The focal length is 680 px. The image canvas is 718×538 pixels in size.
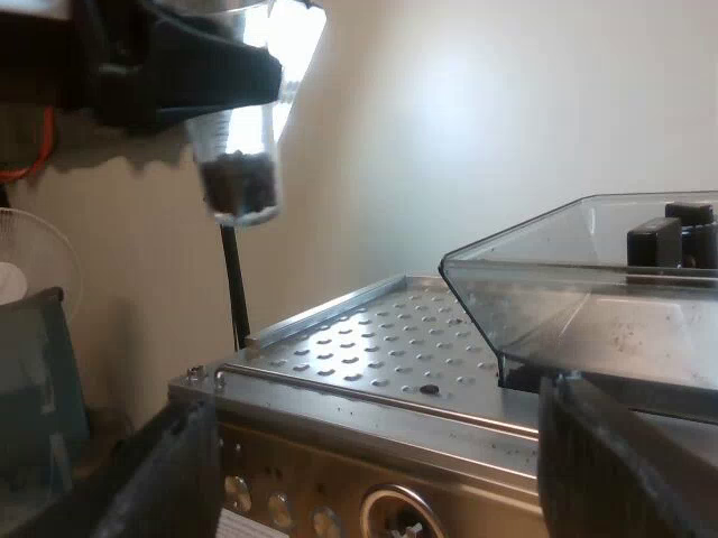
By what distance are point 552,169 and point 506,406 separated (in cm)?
90.9

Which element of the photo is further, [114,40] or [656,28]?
[656,28]

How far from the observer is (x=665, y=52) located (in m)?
0.982

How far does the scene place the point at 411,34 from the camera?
3.863 feet

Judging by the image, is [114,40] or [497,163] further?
[497,163]

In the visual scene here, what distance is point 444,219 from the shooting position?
121.6cm

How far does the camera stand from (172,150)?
5.238 ft

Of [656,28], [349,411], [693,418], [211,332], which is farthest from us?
[211,332]

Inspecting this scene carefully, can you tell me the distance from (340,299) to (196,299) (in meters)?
1.290

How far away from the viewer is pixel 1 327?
1202 mm

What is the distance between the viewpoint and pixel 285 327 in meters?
0.408

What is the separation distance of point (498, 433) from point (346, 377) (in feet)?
0.307

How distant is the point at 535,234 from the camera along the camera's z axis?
33.6 cm

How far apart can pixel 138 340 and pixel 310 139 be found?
2.878 feet

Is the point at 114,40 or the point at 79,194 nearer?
the point at 114,40

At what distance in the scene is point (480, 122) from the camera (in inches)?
45.19

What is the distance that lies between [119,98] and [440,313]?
224 millimetres

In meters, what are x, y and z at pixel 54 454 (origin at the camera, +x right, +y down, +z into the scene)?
(-0.564, 0.311, 1.240)

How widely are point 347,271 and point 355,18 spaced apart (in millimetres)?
467

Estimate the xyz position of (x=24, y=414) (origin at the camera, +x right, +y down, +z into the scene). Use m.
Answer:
(-0.609, 0.235, 1.222)

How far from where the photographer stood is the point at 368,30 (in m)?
1.218

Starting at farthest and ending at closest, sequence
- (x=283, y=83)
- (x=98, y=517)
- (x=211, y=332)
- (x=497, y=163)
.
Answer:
(x=211, y=332) > (x=497, y=163) > (x=283, y=83) > (x=98, y=517)

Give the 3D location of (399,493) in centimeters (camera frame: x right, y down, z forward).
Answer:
(1.1, 7.9, 25.5)
